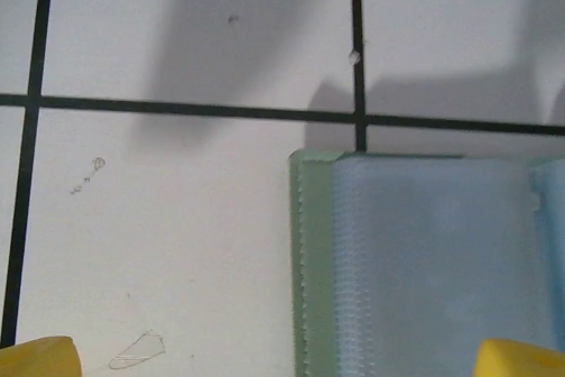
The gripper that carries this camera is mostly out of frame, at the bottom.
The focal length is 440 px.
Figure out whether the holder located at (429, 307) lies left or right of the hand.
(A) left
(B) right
(B)
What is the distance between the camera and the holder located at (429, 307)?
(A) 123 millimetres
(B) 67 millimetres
(A)
